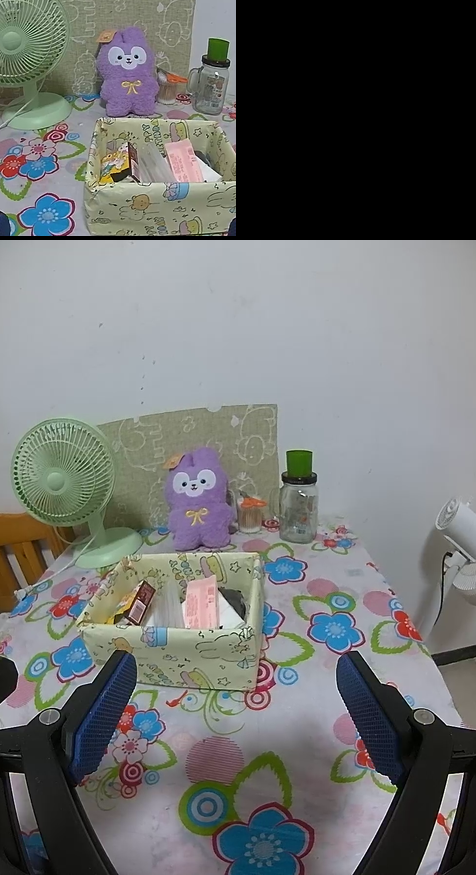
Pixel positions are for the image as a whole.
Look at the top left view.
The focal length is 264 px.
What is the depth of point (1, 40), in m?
0.410
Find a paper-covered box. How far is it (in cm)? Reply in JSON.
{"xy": [157, 207], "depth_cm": 28.8}
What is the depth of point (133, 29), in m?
0.632
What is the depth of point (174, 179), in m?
0.339
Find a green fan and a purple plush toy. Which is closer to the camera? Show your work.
Green fan: pixel (14, 53), depth ≈ 43.1 cm
Purple plush toy: pixel (125, 72), depth ≈ 59.0 cm
Depths: 43.1 < 59.0
Closer to the camera: green fan
